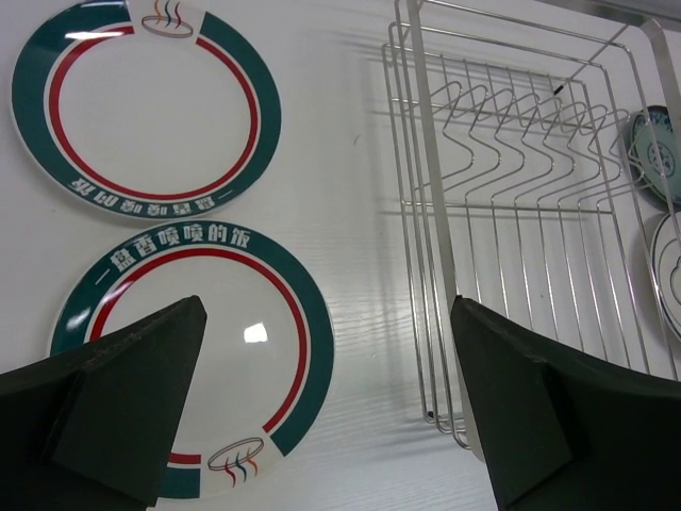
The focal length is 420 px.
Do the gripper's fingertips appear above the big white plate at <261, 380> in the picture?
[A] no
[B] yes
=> B
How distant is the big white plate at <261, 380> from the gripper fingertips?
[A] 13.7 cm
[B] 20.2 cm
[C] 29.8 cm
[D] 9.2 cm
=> B
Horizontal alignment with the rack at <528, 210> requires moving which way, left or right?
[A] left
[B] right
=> B
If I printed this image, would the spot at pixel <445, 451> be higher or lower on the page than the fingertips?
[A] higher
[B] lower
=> B
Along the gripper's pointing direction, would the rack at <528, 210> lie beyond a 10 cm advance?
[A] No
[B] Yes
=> B
